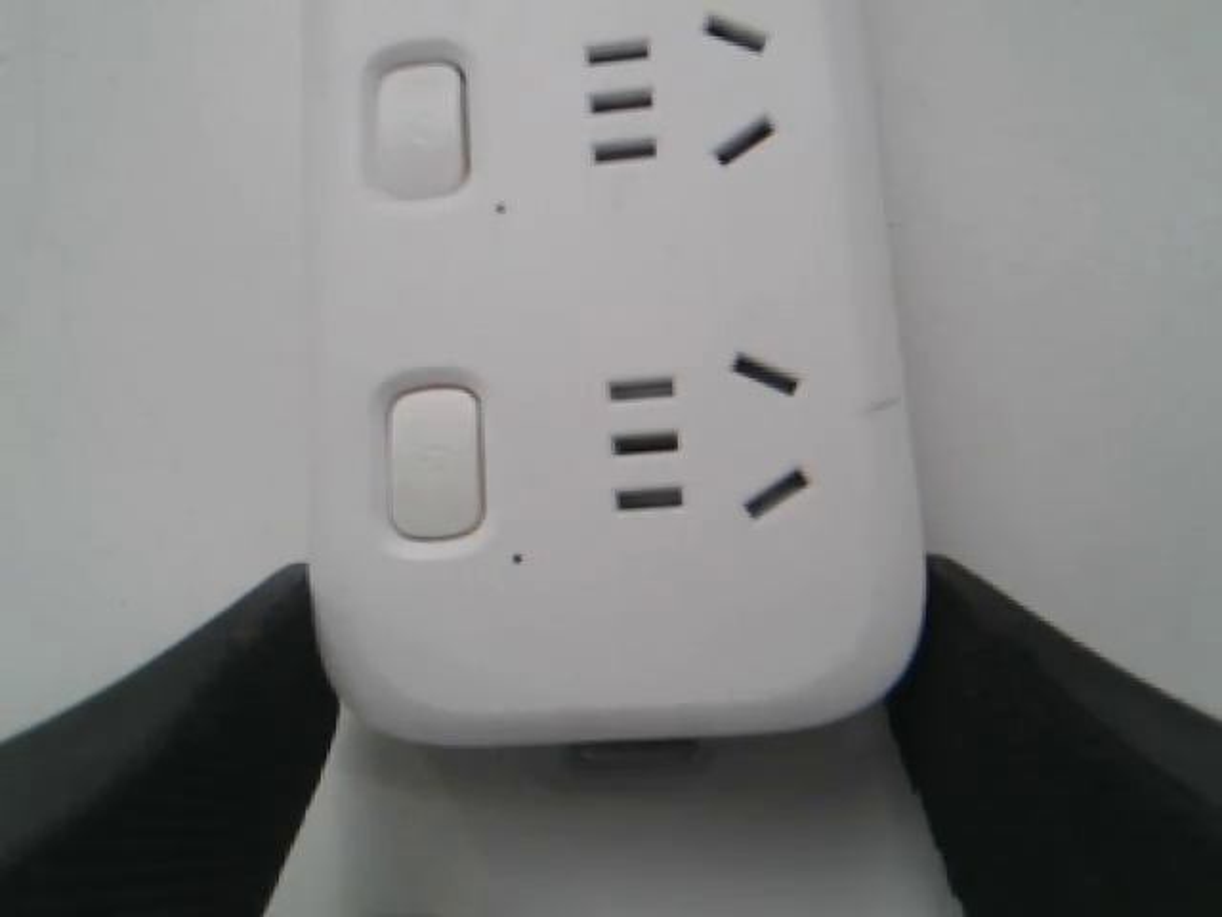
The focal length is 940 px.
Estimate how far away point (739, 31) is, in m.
0.11
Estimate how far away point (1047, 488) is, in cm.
13.1
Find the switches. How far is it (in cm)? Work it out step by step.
Position in the image: (434, 461)
Edges: (435, 388), (435, 539)
Apparent span = 539 - 388 = 151 px
Real span: about 1.7 cm
Depth = focal length * real span / apparent span = 940 * 1.7 / 151 = 10.6 cm
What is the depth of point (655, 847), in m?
0.13
